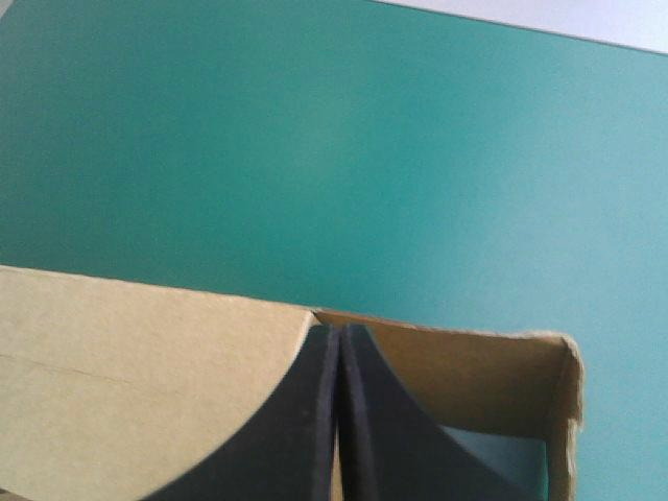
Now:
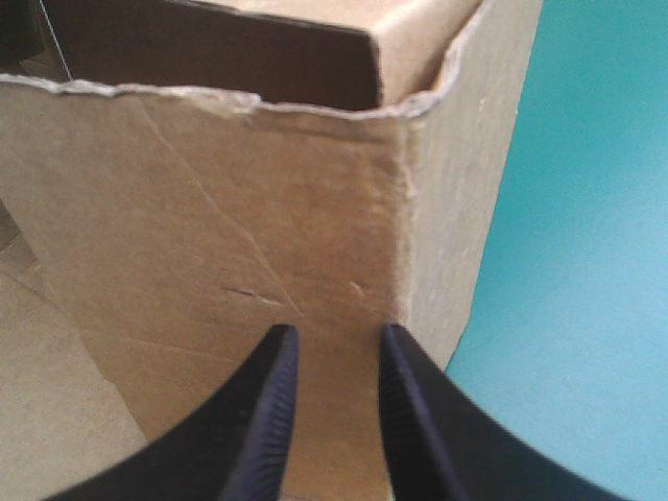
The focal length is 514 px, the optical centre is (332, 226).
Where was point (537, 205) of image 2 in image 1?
[422, 300]
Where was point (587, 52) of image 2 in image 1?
[426, 135]
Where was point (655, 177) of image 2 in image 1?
[499, 247]
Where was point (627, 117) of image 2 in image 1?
[468, 194]
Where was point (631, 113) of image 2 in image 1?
[471, 189]
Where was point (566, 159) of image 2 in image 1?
[433, 250]
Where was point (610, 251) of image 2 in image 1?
[480, 325]
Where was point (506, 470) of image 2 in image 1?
on the gripper
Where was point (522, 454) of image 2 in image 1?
on the gripper
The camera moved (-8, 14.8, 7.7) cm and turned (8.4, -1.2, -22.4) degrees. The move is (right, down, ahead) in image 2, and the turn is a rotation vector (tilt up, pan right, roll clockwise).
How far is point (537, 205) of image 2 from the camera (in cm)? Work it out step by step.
In image 1: (422, 300)
Lens distortion: small
Without the rotation = (422, 300) rotated by (-8.4, 1.2, 22.4) degrees = (385, 410)
Parallax in y = 410 - 205 = 205 px
Pixels from centre = 410 - 226 = 184 px
Depth = (focal length * move down - pixels from centre * move ahead) / parallax = (514 * 14.8 - 184 * 7.7) / 205 = (7607.2 - 1416.8) / 205 = 6190.4 / 205 = 30.2 cm
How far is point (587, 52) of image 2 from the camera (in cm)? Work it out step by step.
In image 1: (426, 135)
Lens distortion: small
Without the rotation = (426, 135) rotated by (-8.4, 1.2, 22.4) degrees = (449, 253)
Parallax in y = 253 - 52 = 201 px
Pixels from centre = 253 - 226 = 27 px
Depth = (focal length * move down - pixels from centre * move ahead) / parallax = (514 * 14.8 - 27 * 7.7) / 201 = (7607.2 - 207.9) / 201 = 7399.3 / 201 = 36.8 cm
